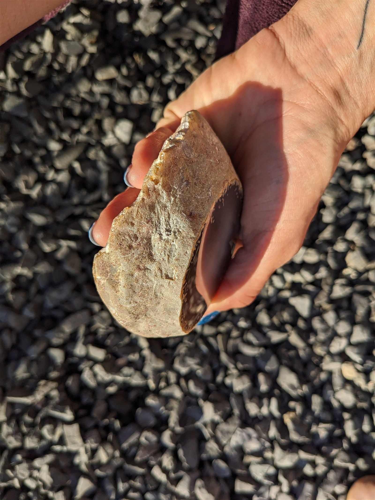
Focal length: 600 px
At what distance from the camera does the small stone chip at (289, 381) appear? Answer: approx. 0.371 m
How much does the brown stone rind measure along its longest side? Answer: approx. 0.104 m
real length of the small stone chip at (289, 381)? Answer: approx. 0.022 m
